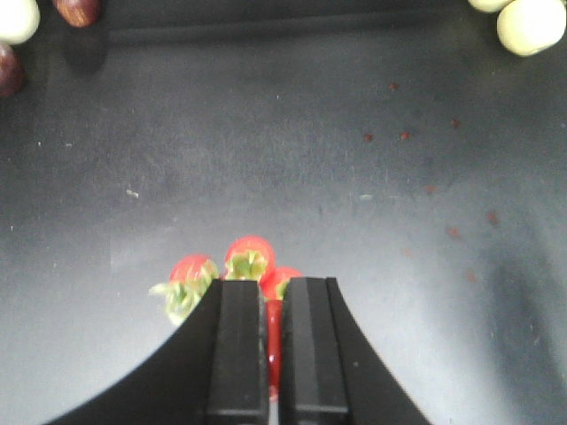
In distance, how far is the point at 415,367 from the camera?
455 mm

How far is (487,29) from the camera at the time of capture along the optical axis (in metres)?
0.649

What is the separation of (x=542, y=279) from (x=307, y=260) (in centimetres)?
26.8

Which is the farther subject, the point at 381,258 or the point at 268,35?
the point at 268,35

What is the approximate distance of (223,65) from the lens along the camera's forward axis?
597 millimetres

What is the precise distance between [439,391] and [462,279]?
124 mm

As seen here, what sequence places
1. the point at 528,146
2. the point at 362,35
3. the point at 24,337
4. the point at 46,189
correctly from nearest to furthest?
the point at 24,337, the point at 46,189, the point at 528,146, the point at 362,35

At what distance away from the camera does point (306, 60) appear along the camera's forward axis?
60.9cm

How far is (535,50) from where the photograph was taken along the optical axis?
1.952ft

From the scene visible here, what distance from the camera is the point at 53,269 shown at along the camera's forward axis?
1.557ft

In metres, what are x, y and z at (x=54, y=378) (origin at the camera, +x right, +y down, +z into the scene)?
(-0.215, 0.181, 0.434)

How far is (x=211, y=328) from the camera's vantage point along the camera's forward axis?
90 mm

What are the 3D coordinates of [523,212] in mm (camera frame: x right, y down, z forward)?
(304, 20, 532)

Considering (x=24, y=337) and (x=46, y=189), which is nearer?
(x=24, y=337)

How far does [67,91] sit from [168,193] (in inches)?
7.80

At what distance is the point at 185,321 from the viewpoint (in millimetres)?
93

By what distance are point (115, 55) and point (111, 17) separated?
0.068 m

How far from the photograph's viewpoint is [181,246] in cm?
49.3

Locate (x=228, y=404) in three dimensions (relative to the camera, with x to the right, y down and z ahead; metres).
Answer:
(-0.007, 0.033, 0.070)

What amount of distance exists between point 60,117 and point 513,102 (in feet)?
1.957

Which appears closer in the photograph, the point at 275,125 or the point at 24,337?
the point at 24,337

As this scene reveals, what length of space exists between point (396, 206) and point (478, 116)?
7.25 inches

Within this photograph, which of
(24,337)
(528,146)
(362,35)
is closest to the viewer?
(24,337)
